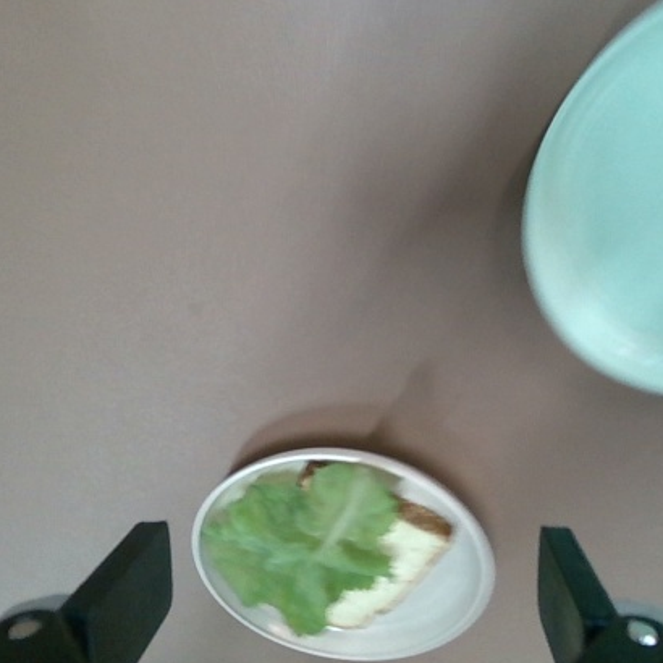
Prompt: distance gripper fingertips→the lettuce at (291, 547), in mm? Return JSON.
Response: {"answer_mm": 278}

